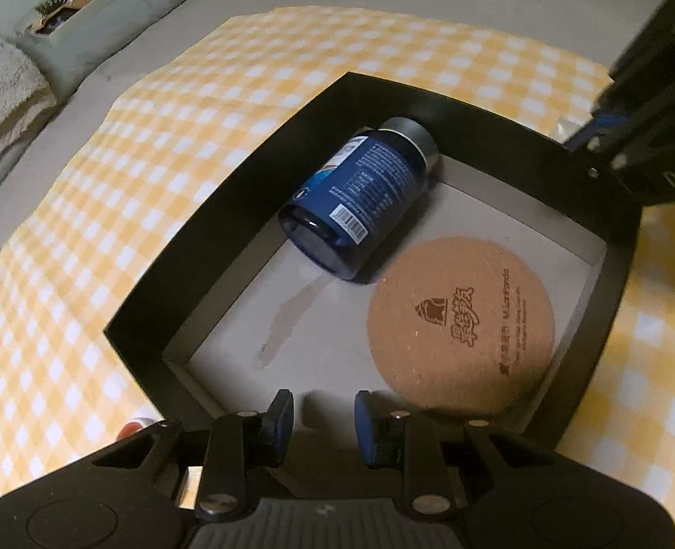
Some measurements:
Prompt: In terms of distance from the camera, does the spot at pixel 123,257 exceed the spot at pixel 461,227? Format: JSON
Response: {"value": true}

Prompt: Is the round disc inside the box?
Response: Yes, it is

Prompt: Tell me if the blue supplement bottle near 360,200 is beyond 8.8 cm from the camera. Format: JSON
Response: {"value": true}

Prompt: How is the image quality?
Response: Slightly soft and grainy, but clear enough

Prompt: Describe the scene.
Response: A black-sided box with a pale interior sits on a yellow and white checkered cloth. Inside it are a dark blue bottle with a silver cap, lying on its side, and a round tan disc with dark printing. Black gripper jaws reach in from the bottom edge, and another dark mechanical part is at the upper right.

